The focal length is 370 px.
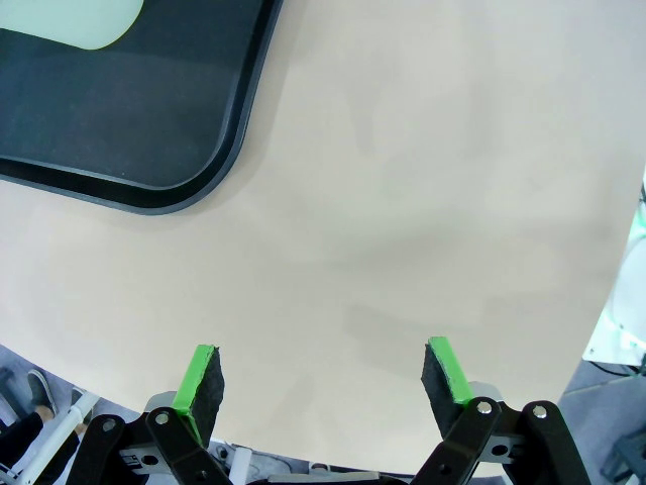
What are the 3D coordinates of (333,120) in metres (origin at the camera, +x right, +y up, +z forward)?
(0.007, 0.074, 0.203)

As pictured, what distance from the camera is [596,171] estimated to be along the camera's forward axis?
8.20 inches

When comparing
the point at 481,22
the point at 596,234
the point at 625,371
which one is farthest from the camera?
the point at 625,371

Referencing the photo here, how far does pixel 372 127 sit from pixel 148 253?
16.1cm

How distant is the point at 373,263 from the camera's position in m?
0.22

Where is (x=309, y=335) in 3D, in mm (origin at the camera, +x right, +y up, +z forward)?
(-8, -56, 232)

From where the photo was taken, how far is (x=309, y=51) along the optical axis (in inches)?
7.63

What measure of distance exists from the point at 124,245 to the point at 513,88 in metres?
0.27

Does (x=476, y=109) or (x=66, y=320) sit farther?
(x=66, y=320)

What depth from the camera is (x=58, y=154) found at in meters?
0.20

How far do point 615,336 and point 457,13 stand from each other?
438 millimetres

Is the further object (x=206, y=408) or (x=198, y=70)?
(x=198, y=70)

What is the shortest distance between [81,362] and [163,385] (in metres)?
0.08

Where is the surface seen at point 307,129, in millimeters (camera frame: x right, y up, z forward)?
(-9, 69, 204)

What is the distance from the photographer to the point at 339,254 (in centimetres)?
22.0

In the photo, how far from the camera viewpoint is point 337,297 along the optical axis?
22.6 centimetres

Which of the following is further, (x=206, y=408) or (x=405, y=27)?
(x=405, y=27)

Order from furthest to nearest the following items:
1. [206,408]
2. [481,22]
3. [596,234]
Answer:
1. [596,234]
2. [481,22]
3. [206,408]

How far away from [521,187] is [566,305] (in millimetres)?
100

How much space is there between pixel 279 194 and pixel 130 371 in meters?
0.17

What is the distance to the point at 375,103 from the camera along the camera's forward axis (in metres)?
0.20

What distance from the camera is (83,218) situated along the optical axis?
0.21m

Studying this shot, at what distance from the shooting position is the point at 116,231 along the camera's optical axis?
217 mm
